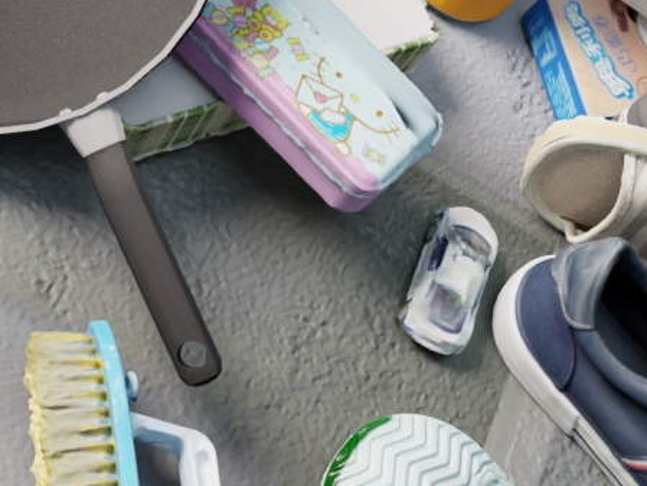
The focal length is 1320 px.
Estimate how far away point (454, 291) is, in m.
0.695
